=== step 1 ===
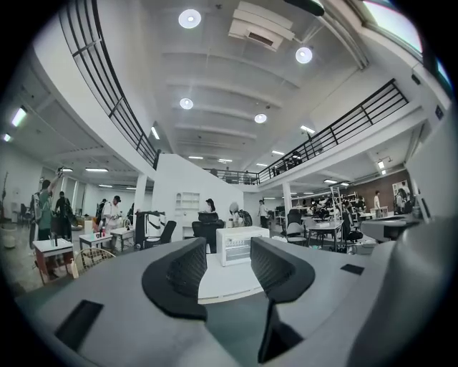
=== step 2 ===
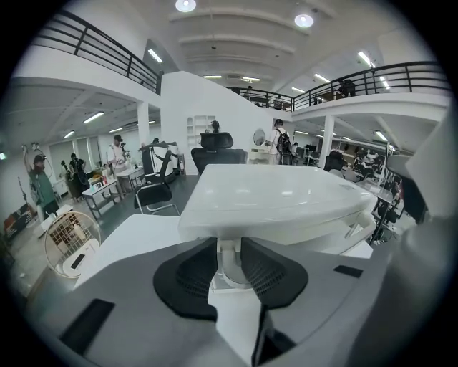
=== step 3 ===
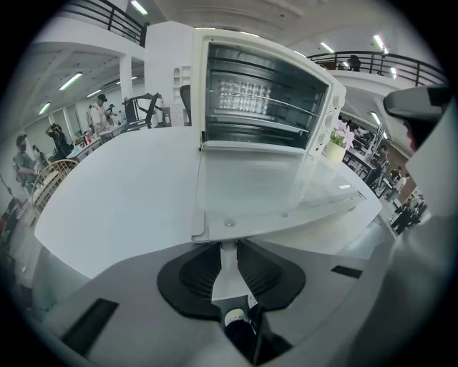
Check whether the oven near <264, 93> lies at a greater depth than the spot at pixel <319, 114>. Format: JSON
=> {"result": true}
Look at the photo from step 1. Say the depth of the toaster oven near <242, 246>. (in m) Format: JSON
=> {"result_m": 0.81}
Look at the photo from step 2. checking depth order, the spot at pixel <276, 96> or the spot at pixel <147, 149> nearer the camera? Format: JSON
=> {"result": "spot at pixel <147, 149>"}
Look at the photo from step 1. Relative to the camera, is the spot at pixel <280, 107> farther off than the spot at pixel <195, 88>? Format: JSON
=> {"result": true}
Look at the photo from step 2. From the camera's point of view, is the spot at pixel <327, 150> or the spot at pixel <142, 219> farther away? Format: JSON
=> {"result": "spot at pixel <327, 150>"}
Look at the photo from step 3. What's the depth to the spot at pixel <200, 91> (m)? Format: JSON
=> {"result_m": 0.17}
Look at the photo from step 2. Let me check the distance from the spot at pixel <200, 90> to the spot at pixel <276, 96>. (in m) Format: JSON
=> {"result_m": 4.21}
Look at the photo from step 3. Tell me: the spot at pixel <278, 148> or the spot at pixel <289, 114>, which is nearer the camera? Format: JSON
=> {"result": "spot at pixel <278, 148>"}
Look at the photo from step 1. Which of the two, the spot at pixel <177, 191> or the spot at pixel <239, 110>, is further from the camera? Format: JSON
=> {"result": "spot at pixel <239, 110>"}
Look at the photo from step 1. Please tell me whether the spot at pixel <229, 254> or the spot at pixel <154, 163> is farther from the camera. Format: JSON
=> {"result": "spot at pixel <154, 163>"}
